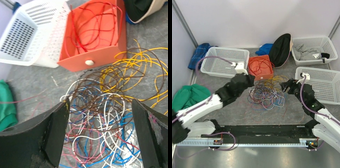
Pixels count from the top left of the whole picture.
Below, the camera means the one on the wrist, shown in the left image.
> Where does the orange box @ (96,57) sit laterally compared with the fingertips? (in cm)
1.2 centimetres left
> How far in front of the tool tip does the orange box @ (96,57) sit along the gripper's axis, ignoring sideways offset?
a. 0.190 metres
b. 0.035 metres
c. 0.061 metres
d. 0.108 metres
a. 0.190 metres
